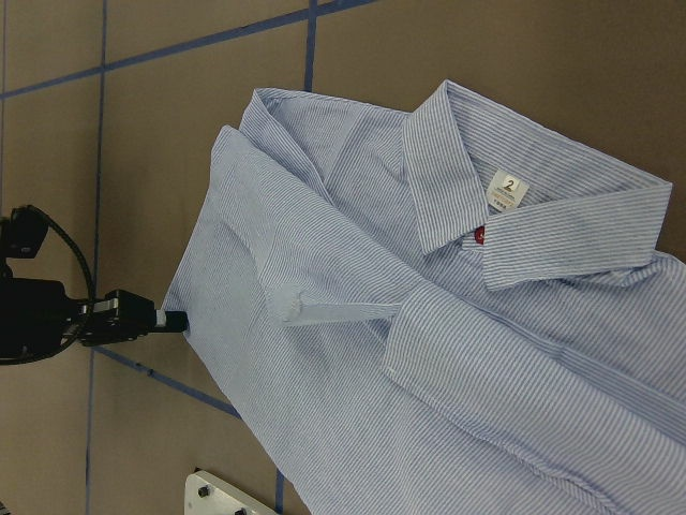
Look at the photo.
Looking at point (581, 245) and point (99, 292), what sits nearer the lens is point (581, 245).
The distance separating point (279, 278) and point (617, 147) is roughly 28.9 cm.
Point (617, 147) is at a depth of 29.8 cm.
